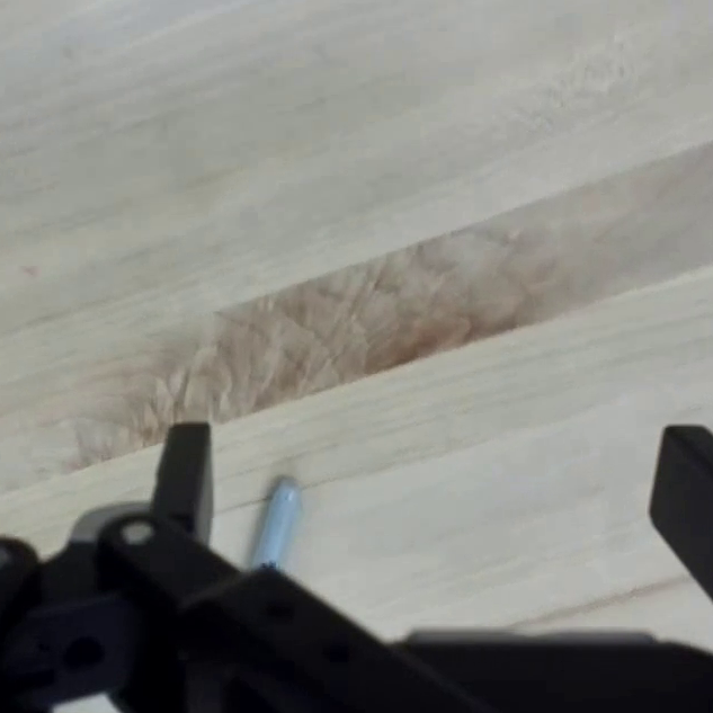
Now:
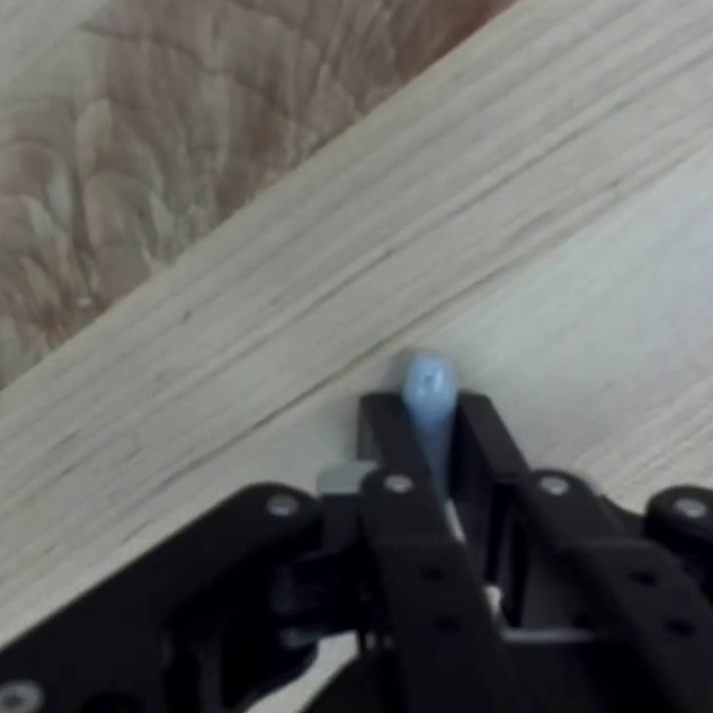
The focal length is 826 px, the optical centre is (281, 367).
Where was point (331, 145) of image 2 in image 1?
[320, 393]
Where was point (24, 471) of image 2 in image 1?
[106, 499]
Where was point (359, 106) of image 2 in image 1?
[341, 380]
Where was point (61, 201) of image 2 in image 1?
[175, 383]
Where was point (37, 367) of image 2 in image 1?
[132, 454]
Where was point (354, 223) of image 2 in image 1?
[320, 428]
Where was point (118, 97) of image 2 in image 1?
[223, 346]
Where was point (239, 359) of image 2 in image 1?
[240, 474]
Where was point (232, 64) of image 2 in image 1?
[285, 347]
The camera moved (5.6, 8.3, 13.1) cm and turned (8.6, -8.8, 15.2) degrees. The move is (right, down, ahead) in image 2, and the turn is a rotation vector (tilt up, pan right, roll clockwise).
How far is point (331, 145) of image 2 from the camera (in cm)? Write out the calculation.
Match in image 1: (320, 393)
Lens distortion: small
Without the rotation = (320, 393) rotated by (-8.6, 8.8, -15.2) degrees = (472, 490)
Parallax in y = 490 - 145 = 345 px
Pixels from centre = 490 - 367 = 123 px
Depth = (focal length * move down - pixels from centre * move ahead) / parallax = (826 * 8.3 - 123 * 13.1) / 345 = (6855.8 - 1611.3) / 345 = 5244.5 / 345 = 15.2 cm
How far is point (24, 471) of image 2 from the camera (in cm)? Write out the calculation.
Match in image 1: (106, 499)
Lens distortion: small
Without the rotation = (106, 499) rotated by (-8.6, 8.8, -15.2) degrees = (288, 652)
Parallax in x = 288 - 24 = 264 px
Pixels from centre = 288 - 281 = 7 px
Depth = (focal length * move right - pixels from centre * move ahead) / parallax = (826 * 5.6 - 7 * 13.1) / 264 = (4625.6 - 91.7) / 264 = 4533.9 / 264 = 17.2 cm
